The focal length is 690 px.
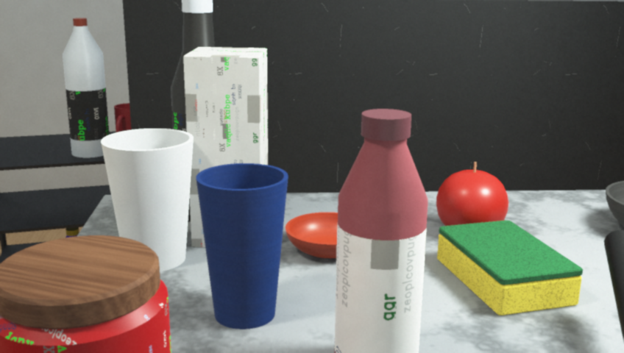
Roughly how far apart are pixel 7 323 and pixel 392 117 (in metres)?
0.233

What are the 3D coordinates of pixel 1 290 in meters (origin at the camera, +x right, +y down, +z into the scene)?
(-0.142, 0.052, 0.318)

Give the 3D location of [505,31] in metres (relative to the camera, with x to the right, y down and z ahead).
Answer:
(0.285, -0.214, 1.023)

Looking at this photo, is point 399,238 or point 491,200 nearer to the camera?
point 399,238

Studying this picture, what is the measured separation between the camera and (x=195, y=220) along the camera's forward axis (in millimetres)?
657

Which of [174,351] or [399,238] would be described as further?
[174,351]

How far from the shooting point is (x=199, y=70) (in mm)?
614

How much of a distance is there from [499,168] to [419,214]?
70.6 centimetres

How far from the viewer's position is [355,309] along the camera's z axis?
1.425 feet

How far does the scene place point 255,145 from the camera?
632mm

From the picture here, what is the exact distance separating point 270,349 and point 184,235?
17.1cm

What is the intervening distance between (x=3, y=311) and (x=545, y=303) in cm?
40.3

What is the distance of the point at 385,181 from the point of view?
16.20 inches

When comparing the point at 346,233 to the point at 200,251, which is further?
the point at 200,251

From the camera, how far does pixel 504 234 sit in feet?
2.032

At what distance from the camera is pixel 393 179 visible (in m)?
0.412

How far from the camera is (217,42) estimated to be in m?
1.001
